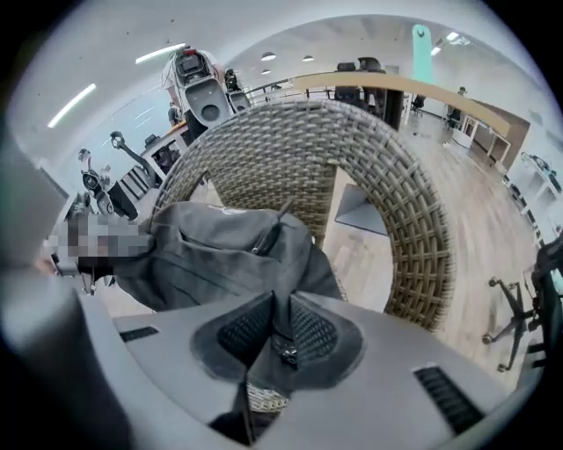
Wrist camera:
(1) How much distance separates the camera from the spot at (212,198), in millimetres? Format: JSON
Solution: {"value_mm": 1335}
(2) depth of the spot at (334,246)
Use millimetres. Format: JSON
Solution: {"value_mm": 736}
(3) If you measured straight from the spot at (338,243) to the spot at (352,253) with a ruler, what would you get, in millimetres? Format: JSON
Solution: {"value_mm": 101}
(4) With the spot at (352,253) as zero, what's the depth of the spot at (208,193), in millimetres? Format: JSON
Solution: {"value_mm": 722}
